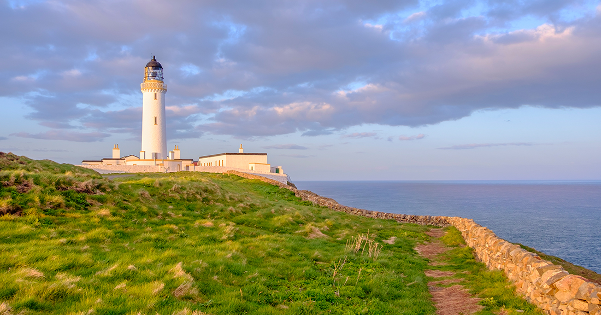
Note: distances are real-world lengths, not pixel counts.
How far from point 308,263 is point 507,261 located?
6.67m

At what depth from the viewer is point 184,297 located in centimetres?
694

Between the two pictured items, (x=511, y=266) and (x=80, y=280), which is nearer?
(x=80, y=280)

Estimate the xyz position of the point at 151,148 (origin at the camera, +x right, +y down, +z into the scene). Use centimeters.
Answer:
(-2883, -174, 6225)

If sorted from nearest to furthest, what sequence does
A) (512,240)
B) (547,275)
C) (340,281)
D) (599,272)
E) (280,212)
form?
(547,275)
(340,281)
(280,212)
(599,272)
(512,240)

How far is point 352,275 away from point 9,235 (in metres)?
9.98

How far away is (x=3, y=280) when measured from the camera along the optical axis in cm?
610

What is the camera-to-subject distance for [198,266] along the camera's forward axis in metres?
8.66

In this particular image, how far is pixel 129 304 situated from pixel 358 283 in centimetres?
625

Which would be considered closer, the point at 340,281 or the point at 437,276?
the point at 340,281

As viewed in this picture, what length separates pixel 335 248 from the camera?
47.2 feet

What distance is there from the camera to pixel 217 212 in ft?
57.2

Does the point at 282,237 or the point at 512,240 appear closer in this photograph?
the point at 282,237

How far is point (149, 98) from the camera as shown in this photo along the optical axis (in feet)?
202

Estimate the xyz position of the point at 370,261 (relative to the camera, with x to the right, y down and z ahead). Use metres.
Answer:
(2.78, 4.13, 12.80)

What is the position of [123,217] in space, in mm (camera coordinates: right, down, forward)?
(-7099, 2425, 12961)

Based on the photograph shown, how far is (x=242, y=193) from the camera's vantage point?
89.7ft

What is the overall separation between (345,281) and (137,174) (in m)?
46.9

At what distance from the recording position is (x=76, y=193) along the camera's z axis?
13570 millimetres

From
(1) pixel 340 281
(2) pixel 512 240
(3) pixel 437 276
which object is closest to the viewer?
(1) pixel 340 281

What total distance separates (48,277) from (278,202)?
21.2 m

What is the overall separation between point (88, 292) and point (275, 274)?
4.83 m

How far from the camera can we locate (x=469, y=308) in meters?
8.98
